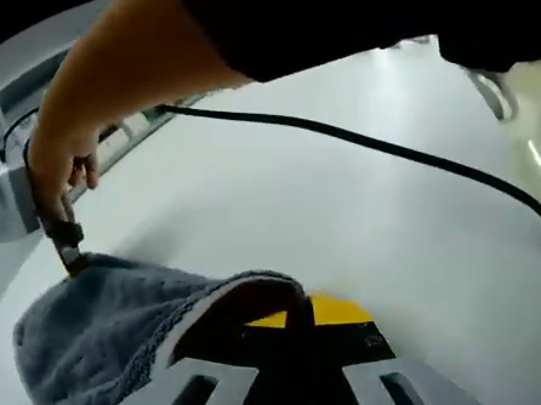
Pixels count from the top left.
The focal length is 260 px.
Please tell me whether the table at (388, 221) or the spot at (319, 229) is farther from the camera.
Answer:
spot at (319, 229)
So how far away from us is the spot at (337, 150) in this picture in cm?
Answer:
23.0
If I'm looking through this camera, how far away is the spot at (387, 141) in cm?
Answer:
20.6
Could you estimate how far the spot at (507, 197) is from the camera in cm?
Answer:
10.4
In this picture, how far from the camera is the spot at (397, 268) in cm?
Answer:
11.5
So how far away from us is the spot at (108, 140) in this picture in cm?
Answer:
203.3
